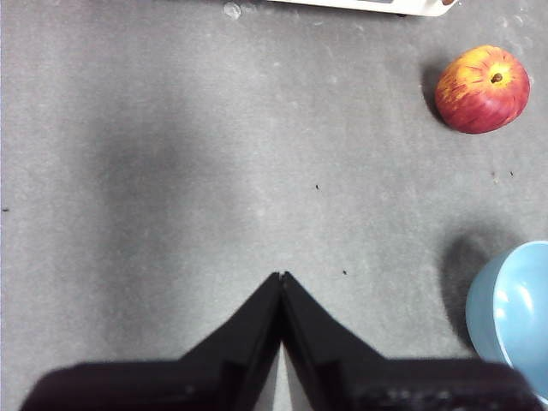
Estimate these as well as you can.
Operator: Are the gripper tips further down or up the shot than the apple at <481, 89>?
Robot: Down.
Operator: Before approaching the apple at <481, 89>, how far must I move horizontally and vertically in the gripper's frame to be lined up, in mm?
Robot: 171 mm to the right; 47 mm up.
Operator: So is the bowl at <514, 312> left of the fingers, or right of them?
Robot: Right.
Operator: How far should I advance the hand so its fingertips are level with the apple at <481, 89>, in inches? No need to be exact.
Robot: Around 10 in.
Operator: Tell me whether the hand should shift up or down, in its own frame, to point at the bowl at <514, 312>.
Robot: Down.
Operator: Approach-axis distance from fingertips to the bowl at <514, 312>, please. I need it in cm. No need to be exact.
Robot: Around 18 cm.
